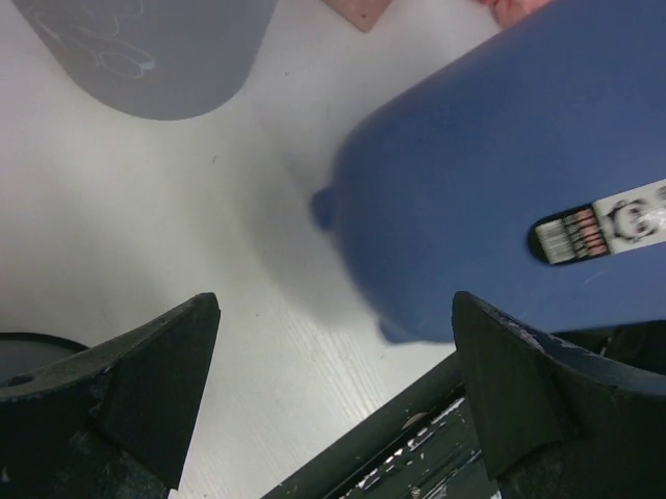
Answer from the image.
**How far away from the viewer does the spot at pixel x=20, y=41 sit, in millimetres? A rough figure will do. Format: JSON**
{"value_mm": 359}

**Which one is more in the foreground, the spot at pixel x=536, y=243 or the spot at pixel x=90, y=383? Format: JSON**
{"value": "spot at pixel x=90, y=383"}

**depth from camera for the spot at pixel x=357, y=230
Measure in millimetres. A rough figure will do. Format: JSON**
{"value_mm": 287}

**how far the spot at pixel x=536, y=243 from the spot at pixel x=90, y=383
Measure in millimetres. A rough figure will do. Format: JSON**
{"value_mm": 213}

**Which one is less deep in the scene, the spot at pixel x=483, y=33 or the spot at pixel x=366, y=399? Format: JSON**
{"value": "spot at pixel x=366, y=399"}

